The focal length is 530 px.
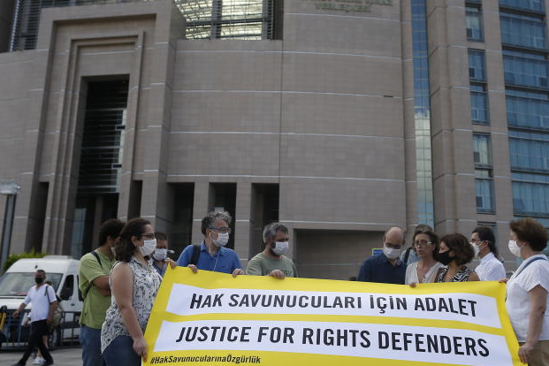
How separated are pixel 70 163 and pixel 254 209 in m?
12.8

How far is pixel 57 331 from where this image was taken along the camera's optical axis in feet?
53.2

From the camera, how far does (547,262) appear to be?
451 centimetres

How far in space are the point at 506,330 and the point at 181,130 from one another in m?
32.2

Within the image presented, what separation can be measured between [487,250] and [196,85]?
32016mm

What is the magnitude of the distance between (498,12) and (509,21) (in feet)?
4.28

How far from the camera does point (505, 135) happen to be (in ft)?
117

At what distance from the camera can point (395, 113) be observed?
1363 inches

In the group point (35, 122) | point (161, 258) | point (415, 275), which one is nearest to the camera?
point (415, 275)

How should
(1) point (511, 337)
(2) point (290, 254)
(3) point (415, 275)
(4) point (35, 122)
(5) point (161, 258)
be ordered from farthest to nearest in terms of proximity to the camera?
1. (4) point (35, 122)
2. (2) point (290, 254)
3. (5) point (161, 258)
4. (3) point (415, 275)
5. (1) point (511, 337)

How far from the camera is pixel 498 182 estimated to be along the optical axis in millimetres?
34786

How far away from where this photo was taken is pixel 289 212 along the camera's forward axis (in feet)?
108

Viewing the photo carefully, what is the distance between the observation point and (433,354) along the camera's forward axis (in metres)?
4.34

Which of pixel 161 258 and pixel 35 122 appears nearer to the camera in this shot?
pixel 161 258

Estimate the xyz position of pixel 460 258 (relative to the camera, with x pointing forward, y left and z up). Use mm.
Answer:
(4889, -1757, -716)

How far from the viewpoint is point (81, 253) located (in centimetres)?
3903

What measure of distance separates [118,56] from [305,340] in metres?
36.2

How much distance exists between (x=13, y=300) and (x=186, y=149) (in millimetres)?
20106

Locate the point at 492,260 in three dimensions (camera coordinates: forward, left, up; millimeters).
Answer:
(5457, -2316, -821)

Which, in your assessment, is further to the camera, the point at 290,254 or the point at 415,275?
the point at 290,254

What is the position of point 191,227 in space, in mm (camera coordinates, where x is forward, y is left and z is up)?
(37746, 5840, -3163)

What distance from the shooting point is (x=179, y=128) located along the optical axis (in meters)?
35.3

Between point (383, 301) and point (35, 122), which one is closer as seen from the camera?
point (383, 301)
